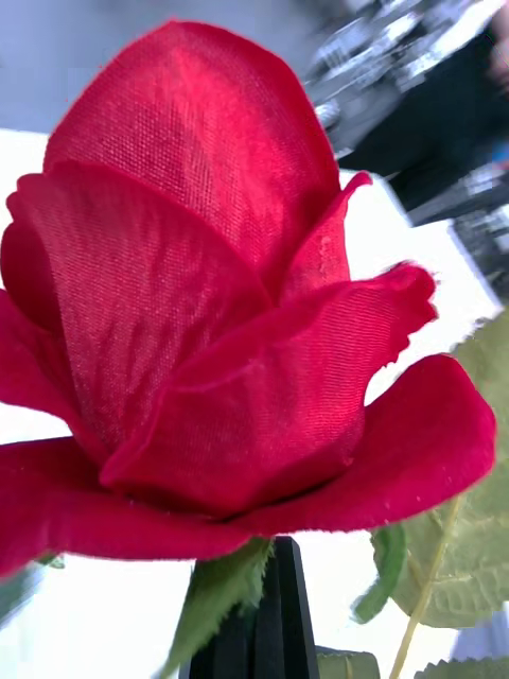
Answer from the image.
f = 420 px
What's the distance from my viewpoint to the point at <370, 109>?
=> About 230.0 centimetres from the camera.
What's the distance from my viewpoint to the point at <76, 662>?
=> About 27.1 centimetres from the camera.
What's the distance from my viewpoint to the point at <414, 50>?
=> About 192.8 centimetres from the camera.
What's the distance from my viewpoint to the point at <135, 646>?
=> About 29.5 centimetres from the camera.
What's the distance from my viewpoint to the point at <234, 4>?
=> About 287.7 centimetres from the camera.
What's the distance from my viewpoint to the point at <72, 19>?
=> About 172.5 centimetres from the camera.
